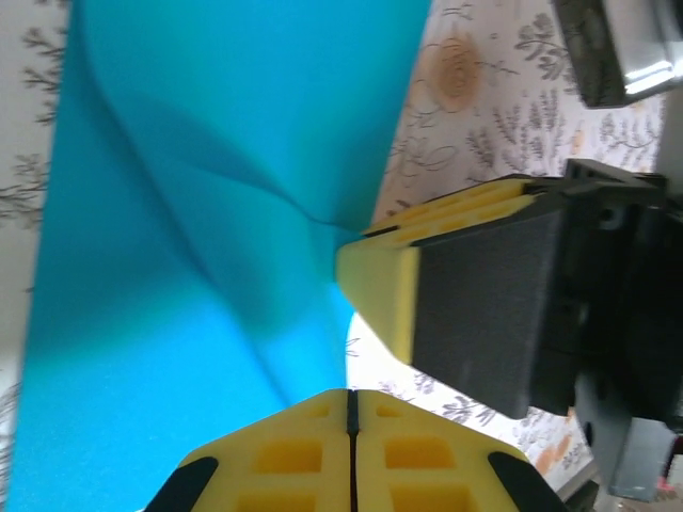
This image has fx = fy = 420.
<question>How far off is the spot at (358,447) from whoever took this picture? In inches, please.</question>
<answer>Close to 2.6 inches.</answer>
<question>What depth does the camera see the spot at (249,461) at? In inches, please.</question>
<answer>It's about 2.5 inches away.</answer>
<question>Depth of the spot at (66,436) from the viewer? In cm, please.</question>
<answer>About 10.2 centimetres from the camera.</answer>
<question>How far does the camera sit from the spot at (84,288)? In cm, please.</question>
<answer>Approximately 9.6 centimetres.</answer>
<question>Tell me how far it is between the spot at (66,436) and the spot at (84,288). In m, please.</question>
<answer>About 0.038 metres, straight-line.</answer>
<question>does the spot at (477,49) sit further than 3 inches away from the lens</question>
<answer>Yes</answer>
